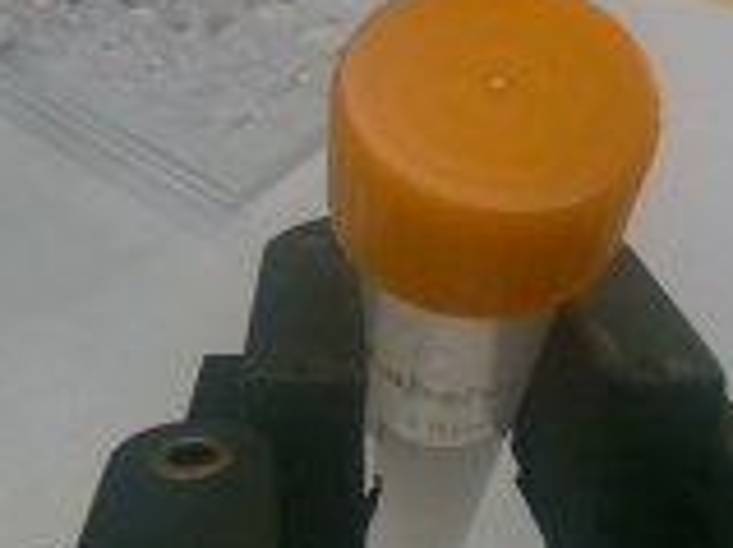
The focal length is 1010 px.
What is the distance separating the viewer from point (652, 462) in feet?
0.26

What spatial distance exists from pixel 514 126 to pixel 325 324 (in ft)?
0.08

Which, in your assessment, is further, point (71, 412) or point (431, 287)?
point (71, 412)

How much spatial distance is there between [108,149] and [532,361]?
31.3 cm

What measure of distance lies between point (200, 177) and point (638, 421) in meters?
0.30

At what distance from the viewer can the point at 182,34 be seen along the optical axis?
12.09 inches

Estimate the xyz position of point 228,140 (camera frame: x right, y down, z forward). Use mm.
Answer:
(-47, -45, 341)

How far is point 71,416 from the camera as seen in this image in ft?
0.95

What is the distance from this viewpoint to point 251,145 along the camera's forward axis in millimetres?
354

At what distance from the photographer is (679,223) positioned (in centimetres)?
33.0

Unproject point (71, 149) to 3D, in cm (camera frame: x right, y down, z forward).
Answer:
(-11.0, -4.6, 37.6)

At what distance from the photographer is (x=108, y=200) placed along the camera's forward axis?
1.166 ft

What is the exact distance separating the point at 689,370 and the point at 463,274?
21 millimetres

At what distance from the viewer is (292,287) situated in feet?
0.29

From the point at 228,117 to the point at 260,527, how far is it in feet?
0.91

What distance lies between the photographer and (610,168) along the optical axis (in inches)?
2.61

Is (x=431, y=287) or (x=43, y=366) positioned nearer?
(x=431, y=287)

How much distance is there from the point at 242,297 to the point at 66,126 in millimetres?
119

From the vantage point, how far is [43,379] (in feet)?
0.98

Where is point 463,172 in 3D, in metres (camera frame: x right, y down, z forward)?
(0.006, -0.007, 0.065)
